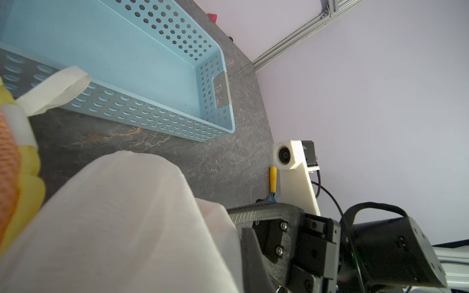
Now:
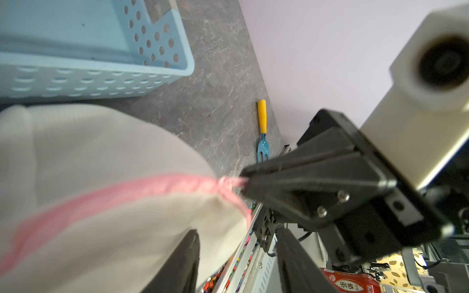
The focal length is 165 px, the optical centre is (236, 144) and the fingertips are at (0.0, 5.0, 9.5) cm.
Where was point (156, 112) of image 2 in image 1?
[205, 152]
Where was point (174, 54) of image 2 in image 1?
[226, 123]
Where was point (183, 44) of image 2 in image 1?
[232, 119]
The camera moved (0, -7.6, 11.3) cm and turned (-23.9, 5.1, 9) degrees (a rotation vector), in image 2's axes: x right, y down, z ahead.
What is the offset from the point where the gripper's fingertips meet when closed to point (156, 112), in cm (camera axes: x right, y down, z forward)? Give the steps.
Match in image 1: (205, 152)
Lens distortion: small
Corrected for the turn = (205, 152) rotated by (23.9, -5.1, -9) degrees = (183, 87)
Parallax in x = 183 - 156 = 27 px
Pixels from centre = 183 - 236 = -53 px
Depth = (focal length * move right - pixels from centre * move ahead) / parallax = (165 * 0 - (-53) * 11.3) / 27 = (0 - (-598.9)) / 27 = 598.9 / 27 = 22.2 cm
Right of the camera ≈ -10.8 cm
Down from the camera ≈ -4.1 cm
From the fingertips = (right, down, depth) - fingertips = (-10.8, -4.1, 22.2) - (0.0, 5.0, 9.5) = (-10.8, -9.1, 12.7) cm
Between the fingers? no
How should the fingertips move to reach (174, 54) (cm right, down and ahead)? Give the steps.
Match in image 1: (226, 123)
Lens distortion: small
Corrected for the turn = (226, 123) rotated by (23.9, -5.1, -9) degrees = (198, 47)
Parallax in x = 198 - 174 = 24 px
Pixels from centre = 198 - 236 = -38 px
Depth = (focal length * move right - pixels from centre * move ahead) / parallax = (165 * 0 - (-38) * 11.3) / 24 = (0 - (-429.4)) / 24 = 429.4 / 24 = 17.9 cm
Right of the camera ≈ -6.7 cm
Down from the camera ≈ -9.2 cm
From the fingertips = (right, down, depth) - fingertips = (-6.7, -9.2, 17.9) - (0.0, 5.0, 9.5) = (-6.7, -14.2, 8.4) cm
Between the fingers? no
